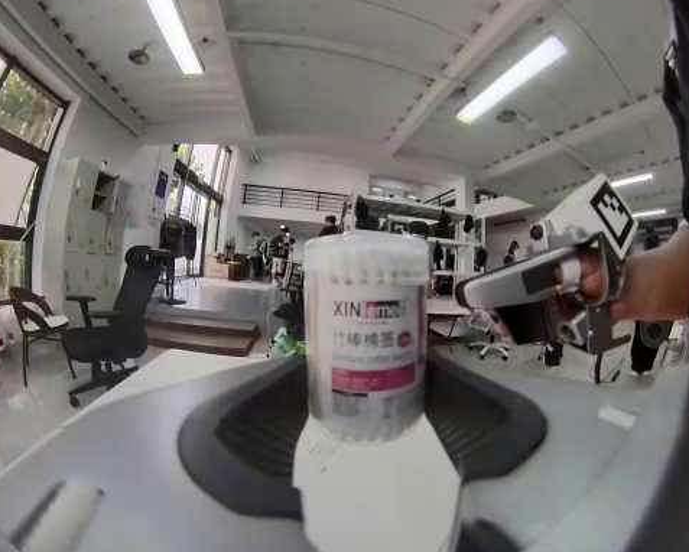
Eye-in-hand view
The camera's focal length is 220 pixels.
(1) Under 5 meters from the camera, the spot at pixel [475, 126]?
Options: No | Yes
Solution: Yes
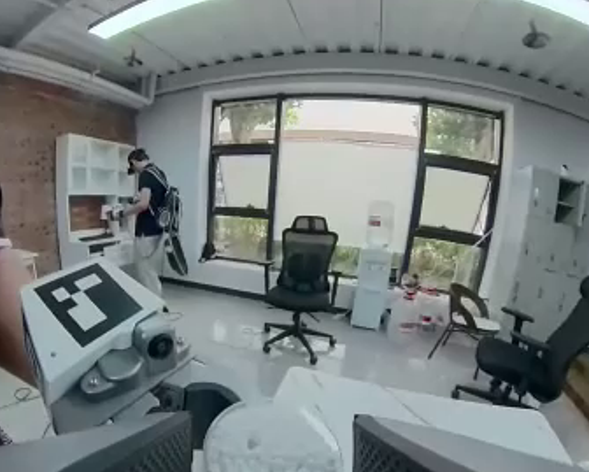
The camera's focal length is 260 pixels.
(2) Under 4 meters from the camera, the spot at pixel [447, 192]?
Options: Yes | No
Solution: Yes
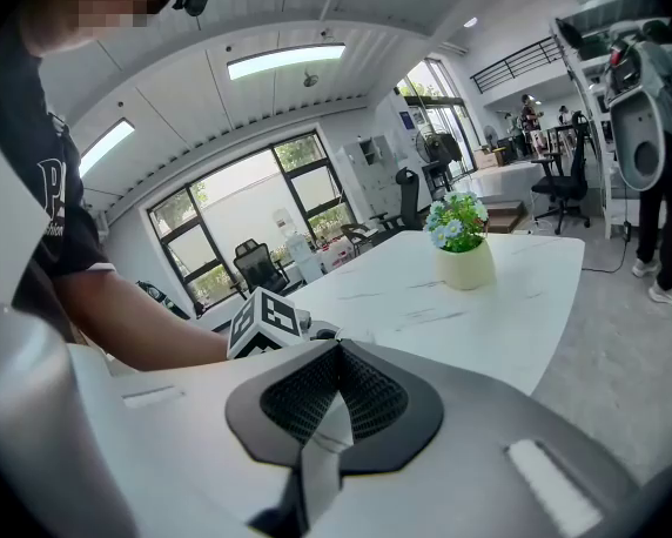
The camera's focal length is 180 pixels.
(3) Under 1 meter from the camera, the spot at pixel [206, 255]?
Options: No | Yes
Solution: No
